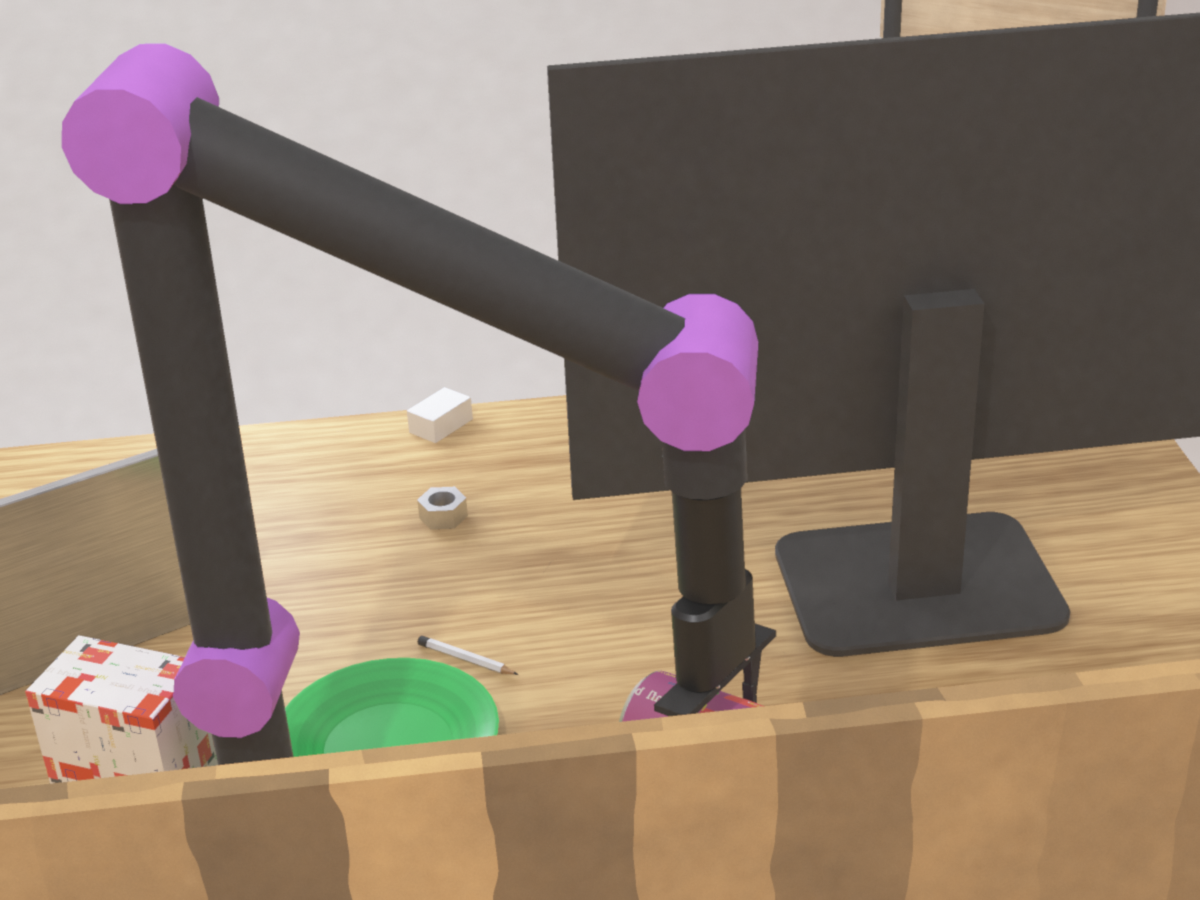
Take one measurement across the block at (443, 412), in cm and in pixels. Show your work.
True span ≈ 6.7 cm
Opposite edges: (411, 433), (468, 397)
Apparent span = √((468 − 411)² + (433 − 397)²) = 67 px
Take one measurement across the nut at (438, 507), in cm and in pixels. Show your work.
True span ≈ 4.3 cm
Opposite edges: (418, 509), (466, 506)
Apparent span = √((466 − 418)² + (509 − 506)²) = 48 px
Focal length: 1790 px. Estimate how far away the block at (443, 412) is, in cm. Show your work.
Depth = focal length × true span / apparent span = 1790 × 6.7 / 67 = 179.0 cm
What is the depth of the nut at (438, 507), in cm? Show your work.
Depth = focal length × true span / apparent span = 1790 × 4.3 / 48 = 160.4 cm
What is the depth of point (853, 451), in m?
1.43
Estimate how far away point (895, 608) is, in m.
1.47
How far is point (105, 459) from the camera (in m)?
1.74
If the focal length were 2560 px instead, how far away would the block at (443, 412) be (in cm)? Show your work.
Depth = focal length × true span / apparent span = 2560 × 6.7 / 67 = 256.0 cm
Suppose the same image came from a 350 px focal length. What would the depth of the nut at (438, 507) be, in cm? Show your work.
Depth = focal length × true span / apparent span = 350 × 4.3 / 48 = 31.4 cm
